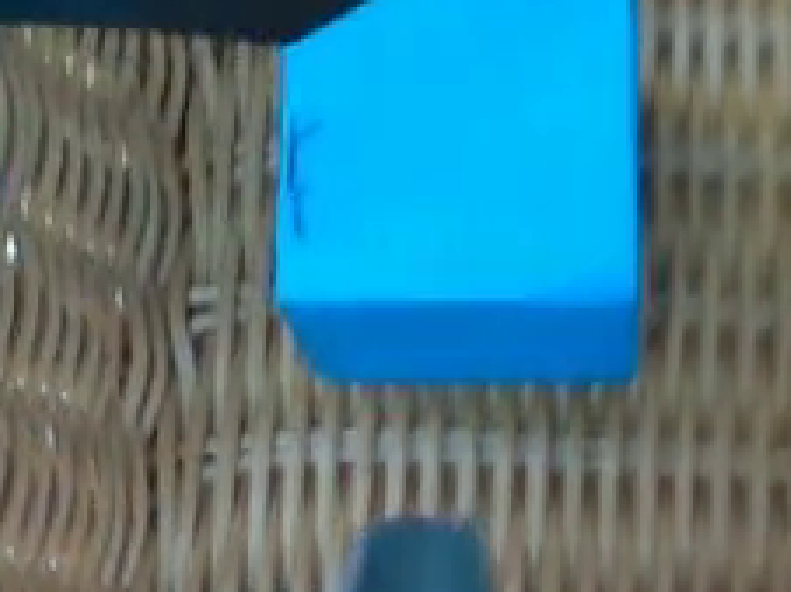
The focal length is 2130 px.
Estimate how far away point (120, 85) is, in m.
0.335
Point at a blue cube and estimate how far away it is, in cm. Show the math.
Position in the image: (463, 229)
Edge pixels: (281, 166), (638, 166)
Size in the image = 638 − 281 = 357 px
Actual size ≈ 4.8 cm
Depth = focal length × actual size ÷ size in the image = 2130 × 4.8 ÷ 357 = 28.6 cm
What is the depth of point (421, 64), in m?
0.291
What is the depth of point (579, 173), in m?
0.283
